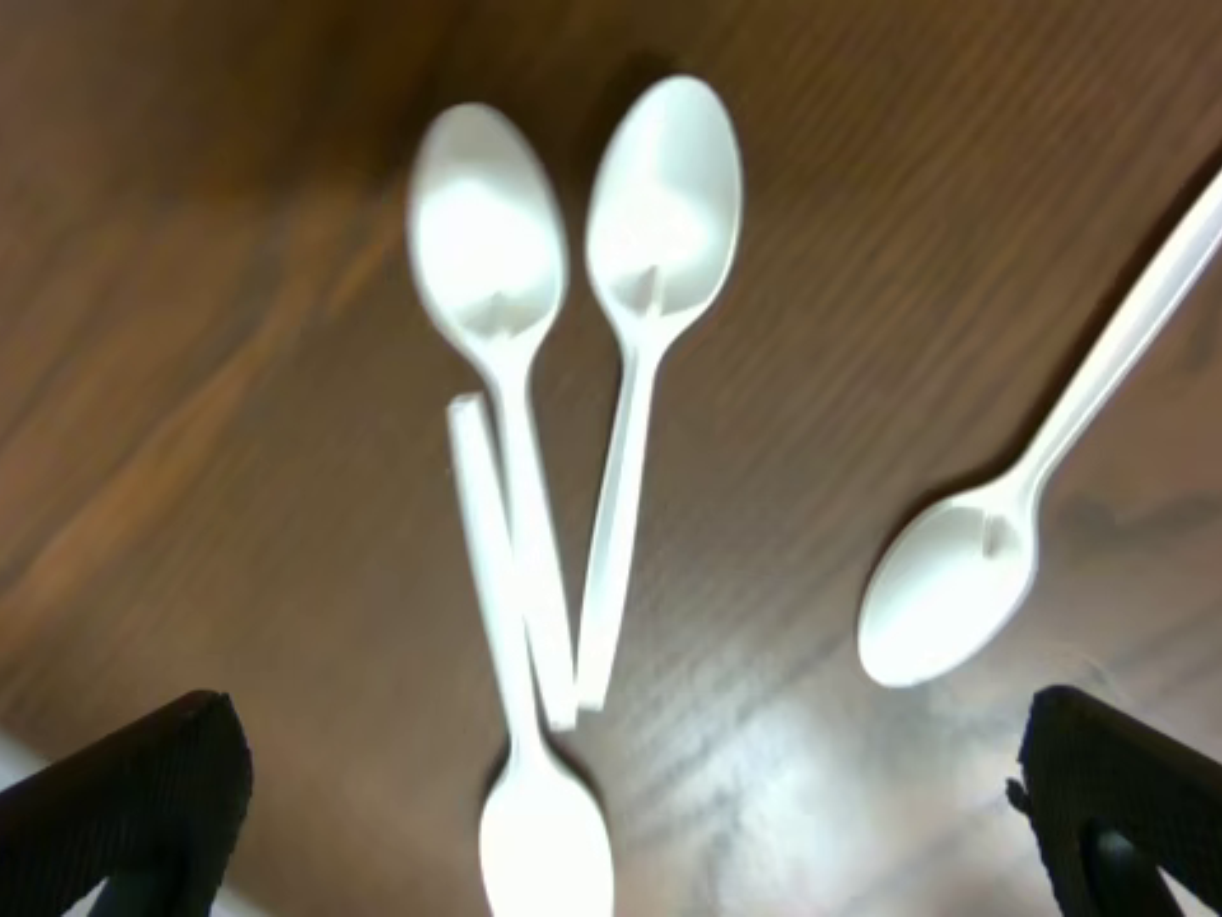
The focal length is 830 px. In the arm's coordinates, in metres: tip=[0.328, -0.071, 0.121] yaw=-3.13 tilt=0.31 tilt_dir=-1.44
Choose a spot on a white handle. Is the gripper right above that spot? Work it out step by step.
White handle: at (1195, 240)
Spot straight below the gripper: (639, 520)
Offset right in the image ≈ 0.142 m
Offset up in the image ≈ 0.075 m
Image right, in the arm's axes = (cos(yaw), sin(yaw)) = (cos(-3.13), sin(-3.13)) = (-1.000, -0.012)
Image up, in the arm's axes = (-sin(yaw), cos(yaw)) = (0.012, -1.000)
Move = offset right × image right + offset up × image up = 0.142 × (-1.000, -0.012) + 0.075 × (0.012, -1.000) = (-0.141, -0.077) m
Goal = tip + move = (0.328, -0.071) + (-0.141, -0.077) = (0.187, -0.148) m
Length of the move = √((-0.141)² + (-0.077)²) = 0.161 m
Lined up (within 0.02 m)? 0.161 ≥ 0.02, so no
